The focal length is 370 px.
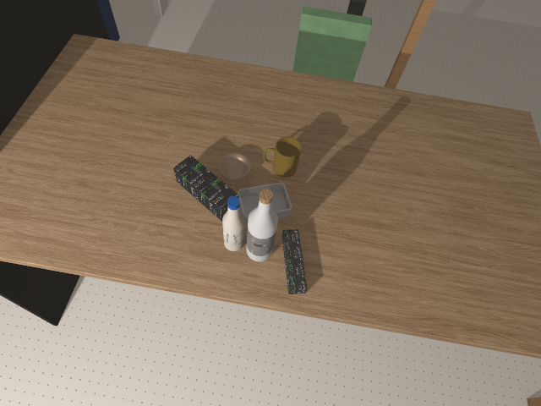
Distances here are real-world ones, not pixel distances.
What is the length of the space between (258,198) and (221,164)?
167 mm

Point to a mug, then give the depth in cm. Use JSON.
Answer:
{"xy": [283, 162], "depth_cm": 117.2}

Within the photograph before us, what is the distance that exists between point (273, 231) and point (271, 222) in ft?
0.114

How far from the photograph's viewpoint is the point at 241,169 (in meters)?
1.236

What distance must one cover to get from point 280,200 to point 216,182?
0.212 meters

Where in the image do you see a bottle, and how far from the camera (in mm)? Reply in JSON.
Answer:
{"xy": [233, 225], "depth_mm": 958}

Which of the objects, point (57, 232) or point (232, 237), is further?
point (57, 232)

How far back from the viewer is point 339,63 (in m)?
2.256

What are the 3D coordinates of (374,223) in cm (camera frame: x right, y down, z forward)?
(32.8, 6.6, 117.2)

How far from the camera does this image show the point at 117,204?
1136 mm

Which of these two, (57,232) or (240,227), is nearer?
(240,227)

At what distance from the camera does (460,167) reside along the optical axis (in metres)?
1.321

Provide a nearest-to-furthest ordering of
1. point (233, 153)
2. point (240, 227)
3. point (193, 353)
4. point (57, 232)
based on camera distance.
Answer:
point (240, 227) → point (57, 232) → point (233, 153) → point (193, 353)

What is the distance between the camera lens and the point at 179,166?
1.135 m

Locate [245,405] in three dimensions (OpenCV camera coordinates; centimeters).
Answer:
(-11.4, 92.5, 169.2)

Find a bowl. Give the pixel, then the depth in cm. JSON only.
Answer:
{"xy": [234, 166], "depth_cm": 124.1}

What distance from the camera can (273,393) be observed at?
172.6 centimetres

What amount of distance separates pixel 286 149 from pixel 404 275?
54.0 cm

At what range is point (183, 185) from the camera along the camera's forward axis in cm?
116.9

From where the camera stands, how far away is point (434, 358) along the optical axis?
1867 millimetres
